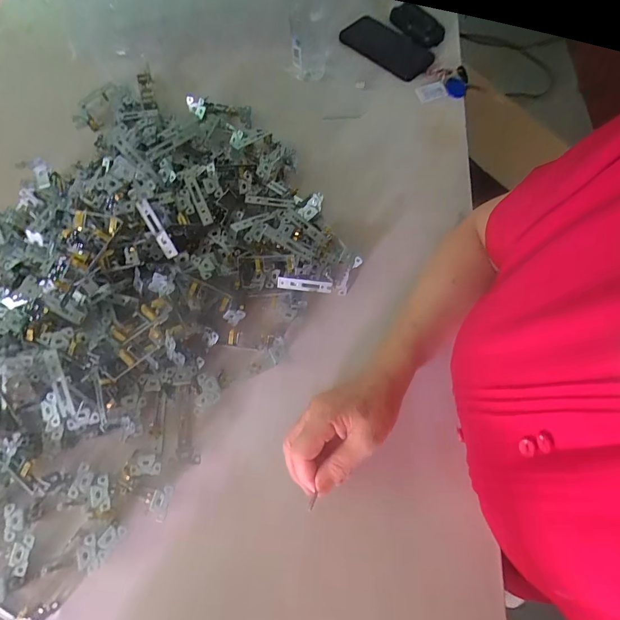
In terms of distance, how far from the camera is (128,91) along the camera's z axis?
0.60 m

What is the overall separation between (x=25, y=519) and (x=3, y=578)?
0.05 meters

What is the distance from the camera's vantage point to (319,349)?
1.482 feet

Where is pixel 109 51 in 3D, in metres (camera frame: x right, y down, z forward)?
(-0.360, -0.465, 0.657)

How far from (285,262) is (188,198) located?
0.14 meters

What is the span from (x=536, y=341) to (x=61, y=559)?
491mm

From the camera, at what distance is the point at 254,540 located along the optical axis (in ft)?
1.34

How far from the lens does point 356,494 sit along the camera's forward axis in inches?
16.54

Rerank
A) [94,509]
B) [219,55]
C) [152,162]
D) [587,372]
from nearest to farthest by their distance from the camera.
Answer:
[587,372]
[94,509]
[152,162]
[219,55]

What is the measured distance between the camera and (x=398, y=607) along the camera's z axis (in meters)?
0.37

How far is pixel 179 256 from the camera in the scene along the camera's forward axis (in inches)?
17.43

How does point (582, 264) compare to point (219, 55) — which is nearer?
point (582, 264)

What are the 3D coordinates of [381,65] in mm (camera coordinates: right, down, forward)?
(124, -425, 636)

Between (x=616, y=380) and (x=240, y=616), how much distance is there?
0.40m

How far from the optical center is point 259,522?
41.5 centimetres

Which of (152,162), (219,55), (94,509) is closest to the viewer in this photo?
(94,509)

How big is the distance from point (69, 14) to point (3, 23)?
124 millimetres

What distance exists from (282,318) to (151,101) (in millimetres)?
426

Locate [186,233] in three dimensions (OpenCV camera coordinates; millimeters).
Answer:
(-155, -96, 460)

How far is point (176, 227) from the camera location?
1.455 feet

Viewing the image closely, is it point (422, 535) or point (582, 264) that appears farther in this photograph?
point (422, 535)

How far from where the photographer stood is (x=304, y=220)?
0.48 meters
